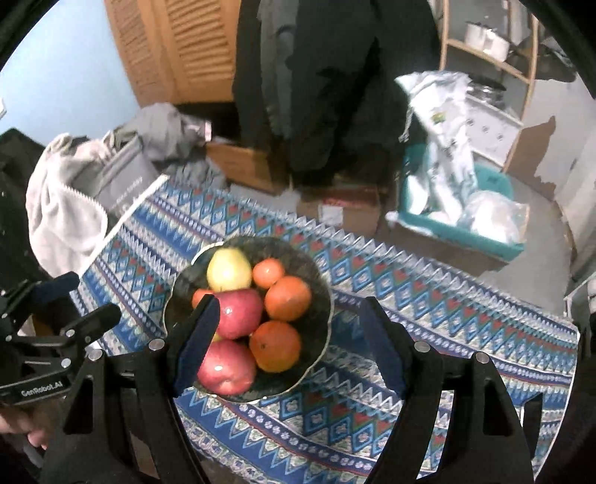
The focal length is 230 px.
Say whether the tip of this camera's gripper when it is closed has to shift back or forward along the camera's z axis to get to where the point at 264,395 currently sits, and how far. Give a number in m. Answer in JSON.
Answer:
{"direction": "forward", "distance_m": 0.088}

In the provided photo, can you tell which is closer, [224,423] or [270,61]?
[224,423]

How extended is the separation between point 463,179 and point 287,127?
0.432 m

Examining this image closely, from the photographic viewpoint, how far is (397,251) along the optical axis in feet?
1.082

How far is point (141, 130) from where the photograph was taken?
0.613 m

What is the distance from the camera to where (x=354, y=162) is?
23.53 inches

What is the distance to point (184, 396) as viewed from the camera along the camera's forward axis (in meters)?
0.251

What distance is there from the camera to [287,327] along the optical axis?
267 millimetres

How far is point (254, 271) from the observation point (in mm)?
331

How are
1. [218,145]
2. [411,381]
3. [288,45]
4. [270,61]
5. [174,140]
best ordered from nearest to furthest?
[411,381] < [288,45] < [270,61] < [174,140] < [218,145]

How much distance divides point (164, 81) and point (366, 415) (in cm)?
113.1

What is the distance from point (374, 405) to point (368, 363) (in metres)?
0.061

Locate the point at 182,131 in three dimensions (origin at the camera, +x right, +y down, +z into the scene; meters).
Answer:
(-0.385, -0.399, 0.707)

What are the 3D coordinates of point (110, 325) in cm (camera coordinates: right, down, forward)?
(-12.6, 6.0, 11.9)

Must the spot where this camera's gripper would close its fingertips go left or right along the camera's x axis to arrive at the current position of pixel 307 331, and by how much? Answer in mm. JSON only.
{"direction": "right", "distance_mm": 23}

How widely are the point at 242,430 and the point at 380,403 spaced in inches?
7.25

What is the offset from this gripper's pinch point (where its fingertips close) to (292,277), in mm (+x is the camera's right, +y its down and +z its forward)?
(5, 12, 171)

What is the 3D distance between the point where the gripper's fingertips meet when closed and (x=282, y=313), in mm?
160

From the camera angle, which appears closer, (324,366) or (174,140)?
(324,366)

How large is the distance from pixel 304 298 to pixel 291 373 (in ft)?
0.315

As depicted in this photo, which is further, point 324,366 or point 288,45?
point 288,45

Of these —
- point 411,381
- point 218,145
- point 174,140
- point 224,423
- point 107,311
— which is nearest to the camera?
point 411,381

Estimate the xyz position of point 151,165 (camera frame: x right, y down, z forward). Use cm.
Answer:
(-38.8, -21.6, 54.6)

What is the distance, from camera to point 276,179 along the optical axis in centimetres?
88.1

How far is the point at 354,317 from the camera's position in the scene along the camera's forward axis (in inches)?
11.42

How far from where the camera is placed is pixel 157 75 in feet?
2.080

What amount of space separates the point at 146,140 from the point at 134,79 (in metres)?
0.477
